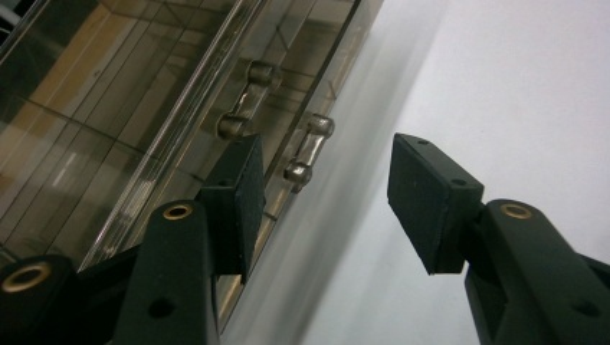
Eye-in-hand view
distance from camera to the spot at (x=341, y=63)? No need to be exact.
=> 20 cm from the camera.
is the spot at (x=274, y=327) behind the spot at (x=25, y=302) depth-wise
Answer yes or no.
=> Yes.
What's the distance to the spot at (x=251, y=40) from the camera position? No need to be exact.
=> About 12 cm from the camera.
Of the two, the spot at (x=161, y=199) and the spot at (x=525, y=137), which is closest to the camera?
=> The nearer one is the spot at (x=161, y=199).
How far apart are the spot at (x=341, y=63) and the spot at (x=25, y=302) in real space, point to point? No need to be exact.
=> ~19 cm
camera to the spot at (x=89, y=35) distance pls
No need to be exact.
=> Approximately 18 cm.
